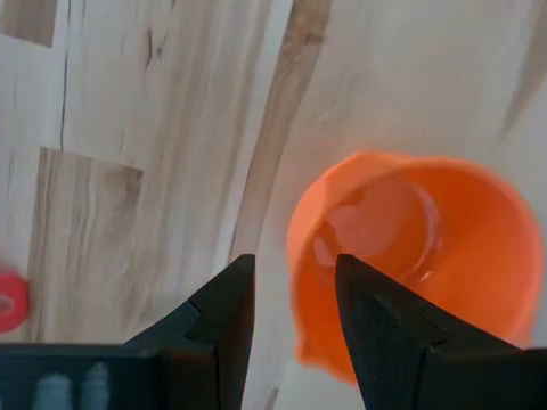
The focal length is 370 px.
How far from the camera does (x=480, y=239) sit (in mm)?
149

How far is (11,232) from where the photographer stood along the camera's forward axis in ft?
0.538

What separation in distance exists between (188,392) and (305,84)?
0.137 m

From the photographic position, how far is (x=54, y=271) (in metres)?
0.171

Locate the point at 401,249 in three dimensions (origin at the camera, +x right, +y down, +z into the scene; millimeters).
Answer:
(59, 21, 172)

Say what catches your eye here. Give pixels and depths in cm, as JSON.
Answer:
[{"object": "orange measuring cup", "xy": [413, 268], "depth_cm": 17.6}]

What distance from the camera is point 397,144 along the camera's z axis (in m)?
0.166

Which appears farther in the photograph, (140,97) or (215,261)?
(215,261)

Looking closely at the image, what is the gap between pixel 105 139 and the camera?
0.156 meters

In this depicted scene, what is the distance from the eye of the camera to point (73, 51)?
0.481 ft

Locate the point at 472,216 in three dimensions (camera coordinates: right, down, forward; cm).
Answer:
(7.9, 0.5, 14.8)

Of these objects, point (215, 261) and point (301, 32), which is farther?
point (215, 261)

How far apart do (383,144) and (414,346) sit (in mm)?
118

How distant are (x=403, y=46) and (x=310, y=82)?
4.2 cm

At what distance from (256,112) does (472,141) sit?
99mm

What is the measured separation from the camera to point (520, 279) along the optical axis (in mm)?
135

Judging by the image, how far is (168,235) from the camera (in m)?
0.170
